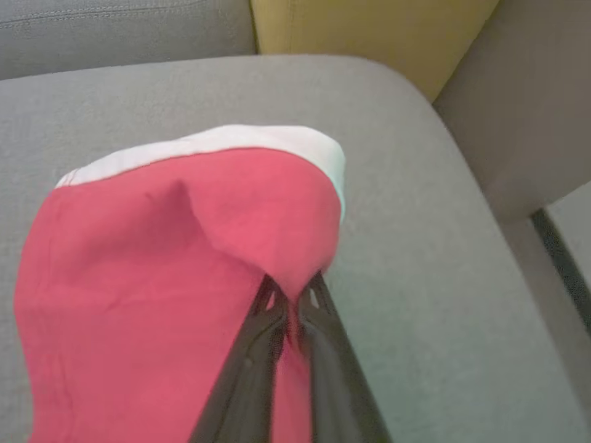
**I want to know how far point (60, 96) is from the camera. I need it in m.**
0.258 meters

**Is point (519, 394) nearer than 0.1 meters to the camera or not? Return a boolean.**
false

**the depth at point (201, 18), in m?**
0.411 meters

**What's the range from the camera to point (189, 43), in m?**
0.419 meters

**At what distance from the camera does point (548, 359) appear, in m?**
0.193 meters

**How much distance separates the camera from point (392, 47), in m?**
0.414 meters

